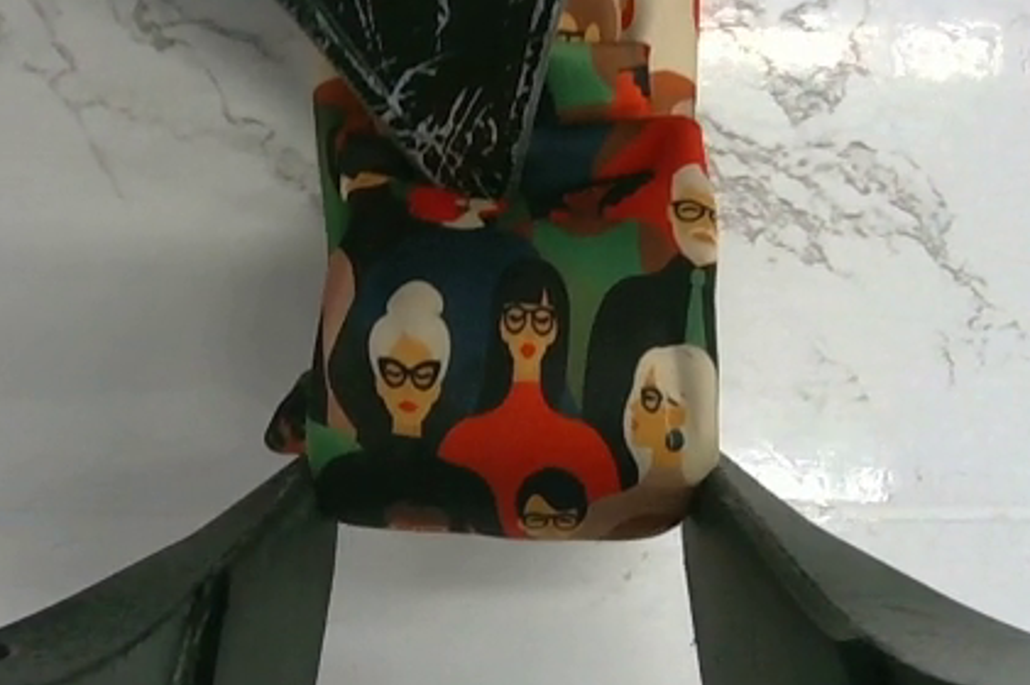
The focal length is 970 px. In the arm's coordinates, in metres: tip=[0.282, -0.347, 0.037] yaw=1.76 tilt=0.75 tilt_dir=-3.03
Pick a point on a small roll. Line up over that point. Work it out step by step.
Small roll: at (510, 387)
Where the gripper would land: (507, 474)
Offset right in the picture ≈ -0.001 m
Offset up in the picture ≈ 0.017 m
Picture right, in the arm's axes = (cos(yaw), sin(yaw)) = (cos(1.76), sin(1.76)) = (-0.188, 0.982)
Picture up, in the arm's axes = (-sin(yaw), cos(yaw)) = (-0.982, -0.188)
Move = offset right · picture right + offset up · picture up = -0.001 · (-0.188, 0.982) + 0.017 · (-0.982, -0.188) = (-0.017, -0.004) m
New position = tip + move = (0.282, -0.347) + (-0.017, -0.004) = (0.265, -0.351) m
Distance to move = √((-0.017)² + (-0.004)²) = 0.017 m
Lined up before the move (within 0.02 m)? 0.017 < 0.02, so yes
